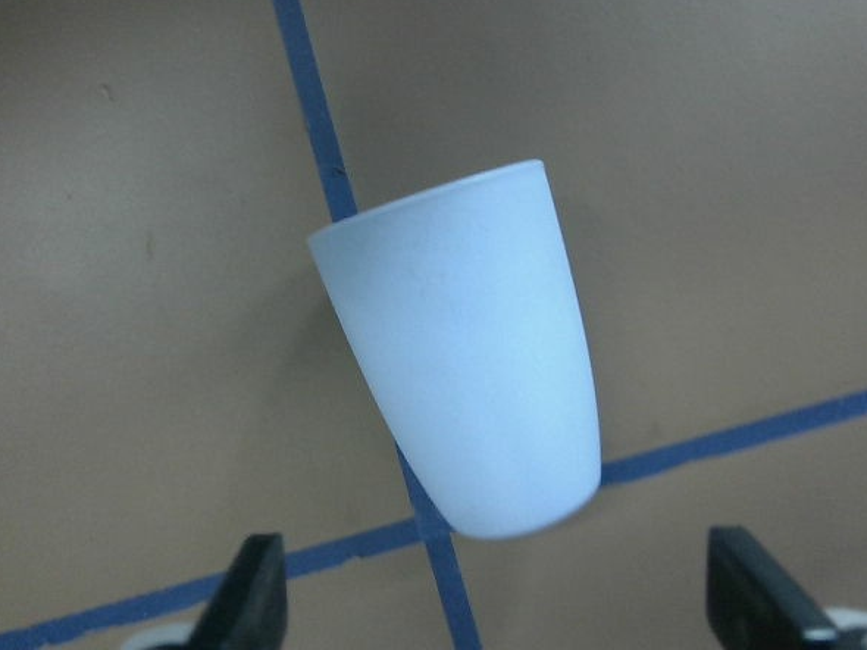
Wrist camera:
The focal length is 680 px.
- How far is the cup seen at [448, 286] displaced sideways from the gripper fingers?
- 1.0 cm to the left
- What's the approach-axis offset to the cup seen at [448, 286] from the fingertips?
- 3.9 cm
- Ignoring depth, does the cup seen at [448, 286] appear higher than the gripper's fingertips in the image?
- yes
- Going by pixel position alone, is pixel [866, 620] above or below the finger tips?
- below
